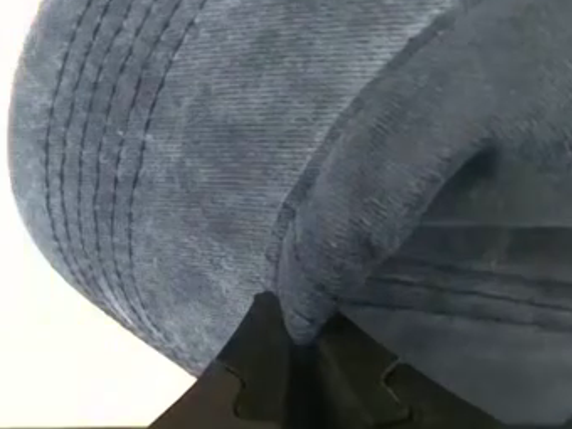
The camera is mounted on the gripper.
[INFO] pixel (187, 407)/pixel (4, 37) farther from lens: Pixel (4, 37).
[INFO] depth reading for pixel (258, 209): 0.101 metres.
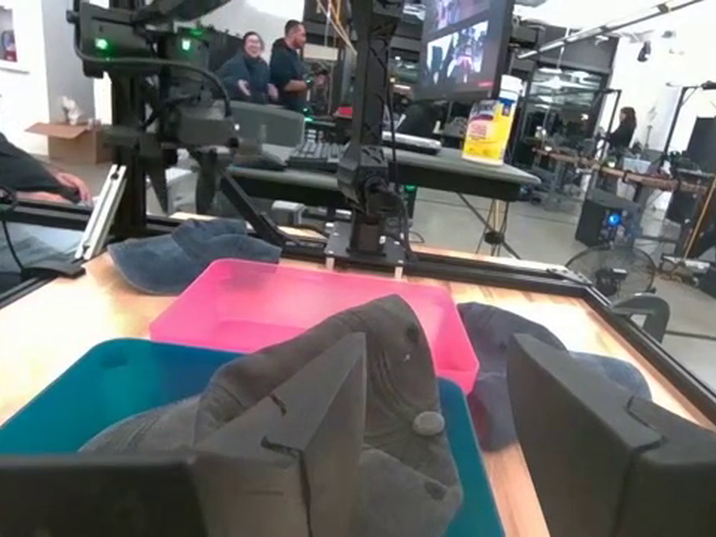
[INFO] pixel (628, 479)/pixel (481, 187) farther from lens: Pixel (481, 187).
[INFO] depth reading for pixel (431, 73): 1.288 metres.
